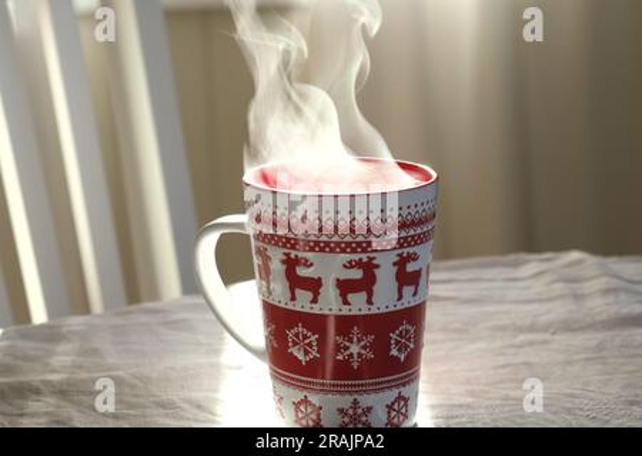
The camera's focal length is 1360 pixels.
The breadth of the ceramic mug at (x=333, y=297) is about 9.6cm.
The scene depth at the ceramic mug at (x=333, y=297) is 60.3cm.
The mug handle lies at roughly 67.0cm from the camera.
Taking the mug handle and the mug rim at their real sizes, the bigger is the mug rim.
